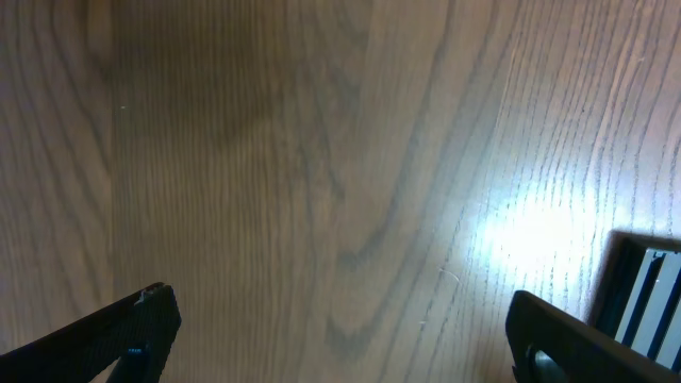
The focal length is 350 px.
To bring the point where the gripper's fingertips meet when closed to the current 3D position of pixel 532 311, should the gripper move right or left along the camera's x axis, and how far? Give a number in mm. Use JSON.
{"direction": "right", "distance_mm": 48}

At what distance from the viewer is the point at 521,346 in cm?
8.8

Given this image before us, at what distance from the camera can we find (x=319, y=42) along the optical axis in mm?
233

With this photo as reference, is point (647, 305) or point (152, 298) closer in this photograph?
point (152, 298)

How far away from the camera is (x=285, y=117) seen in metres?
0.245

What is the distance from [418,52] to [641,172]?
178mm

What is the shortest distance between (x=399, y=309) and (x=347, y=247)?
6.6 cm

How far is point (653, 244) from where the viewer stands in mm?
244

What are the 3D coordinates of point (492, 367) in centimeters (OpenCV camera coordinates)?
(12.6, 14.4, 27.8)

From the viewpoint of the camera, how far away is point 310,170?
0.826 feet

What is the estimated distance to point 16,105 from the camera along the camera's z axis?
253 mm

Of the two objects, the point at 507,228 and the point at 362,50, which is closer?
the point at 362,50

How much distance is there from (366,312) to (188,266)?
0.478 ft

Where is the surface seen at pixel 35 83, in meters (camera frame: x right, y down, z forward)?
(-0.220, -0.078, 0.249)

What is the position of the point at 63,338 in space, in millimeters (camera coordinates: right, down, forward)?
(-50, 27, 62)

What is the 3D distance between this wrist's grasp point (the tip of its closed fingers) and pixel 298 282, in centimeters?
18.3

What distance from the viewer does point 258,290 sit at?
0.900ft

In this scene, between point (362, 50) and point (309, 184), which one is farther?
point (309, 184)

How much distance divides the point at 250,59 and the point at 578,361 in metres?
0.236

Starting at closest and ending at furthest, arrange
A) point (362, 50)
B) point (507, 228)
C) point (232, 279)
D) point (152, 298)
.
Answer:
1. point (152, 298)
2. point (362, 50)
3. point (507, 228)
4. point (232, 279)

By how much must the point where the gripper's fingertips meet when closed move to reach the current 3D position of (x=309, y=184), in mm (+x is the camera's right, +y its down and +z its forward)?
(-21, -39, 159)

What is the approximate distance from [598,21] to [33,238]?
1.455 feet

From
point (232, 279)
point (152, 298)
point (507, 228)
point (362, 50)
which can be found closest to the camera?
point (152, 298)

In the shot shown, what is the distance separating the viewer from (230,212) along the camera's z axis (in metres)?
0.262

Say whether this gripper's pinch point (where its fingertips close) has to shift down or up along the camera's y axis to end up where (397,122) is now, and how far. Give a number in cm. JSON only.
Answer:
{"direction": "up", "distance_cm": 8.2}

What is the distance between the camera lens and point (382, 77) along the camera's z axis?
235 millimetres

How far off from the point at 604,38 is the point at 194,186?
301 mm
